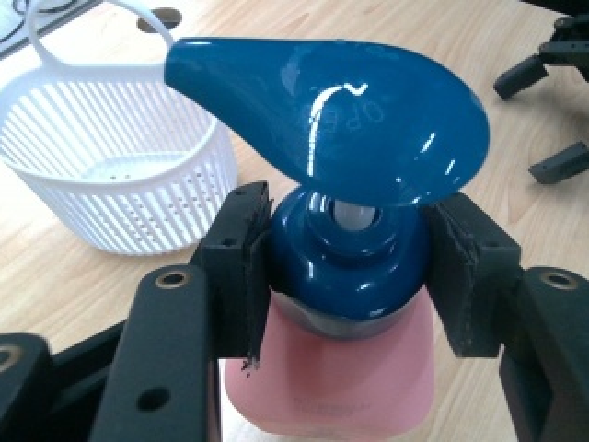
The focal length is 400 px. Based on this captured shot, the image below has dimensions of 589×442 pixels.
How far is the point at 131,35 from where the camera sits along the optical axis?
1.444ft

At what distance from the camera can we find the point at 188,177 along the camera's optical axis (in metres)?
0.23

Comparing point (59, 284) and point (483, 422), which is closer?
point (483, 422)

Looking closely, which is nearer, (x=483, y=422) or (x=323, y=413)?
(x=323, y=413)

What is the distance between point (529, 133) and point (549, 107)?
0.132 ft

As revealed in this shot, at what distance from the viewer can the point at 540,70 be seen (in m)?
0.32

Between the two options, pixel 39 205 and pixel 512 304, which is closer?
pixel 512 304

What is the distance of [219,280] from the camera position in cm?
7.6

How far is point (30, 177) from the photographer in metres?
0.22

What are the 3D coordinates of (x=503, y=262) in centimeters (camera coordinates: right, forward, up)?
(3.8, 7.1, -0.8)

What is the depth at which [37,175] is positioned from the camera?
8.34 inches

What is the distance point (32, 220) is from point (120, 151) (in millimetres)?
83

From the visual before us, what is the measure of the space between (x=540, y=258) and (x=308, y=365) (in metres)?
0.24

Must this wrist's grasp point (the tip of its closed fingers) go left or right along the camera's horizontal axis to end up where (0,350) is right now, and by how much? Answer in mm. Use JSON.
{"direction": "left", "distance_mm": 58}

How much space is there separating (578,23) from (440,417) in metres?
0.31

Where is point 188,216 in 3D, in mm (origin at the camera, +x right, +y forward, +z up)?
(-67, 258, 3)

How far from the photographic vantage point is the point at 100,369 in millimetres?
68

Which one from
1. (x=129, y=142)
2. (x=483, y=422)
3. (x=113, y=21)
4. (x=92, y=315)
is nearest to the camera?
(x=483, y=422)

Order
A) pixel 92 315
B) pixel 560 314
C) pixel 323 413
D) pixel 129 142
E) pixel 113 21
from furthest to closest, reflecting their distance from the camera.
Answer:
1. pixel 113 21
2. pixel 129 142
3. pixel 92 315
4. pixel 323 413
5. pixel 560 314

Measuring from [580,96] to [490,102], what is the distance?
83mm

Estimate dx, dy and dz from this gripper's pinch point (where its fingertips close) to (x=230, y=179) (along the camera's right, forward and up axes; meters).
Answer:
(-0.061, 0.173, 0.031)

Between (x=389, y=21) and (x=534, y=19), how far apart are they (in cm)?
15.6

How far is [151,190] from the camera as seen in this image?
0.22 metres

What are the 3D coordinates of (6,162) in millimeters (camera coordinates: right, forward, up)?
(-150, 217, 30)

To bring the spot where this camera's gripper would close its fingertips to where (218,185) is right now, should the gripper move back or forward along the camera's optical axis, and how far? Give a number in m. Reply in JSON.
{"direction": "forward", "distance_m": 0.149}

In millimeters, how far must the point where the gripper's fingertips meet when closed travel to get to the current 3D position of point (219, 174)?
161

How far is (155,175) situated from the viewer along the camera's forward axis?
0.21 metres
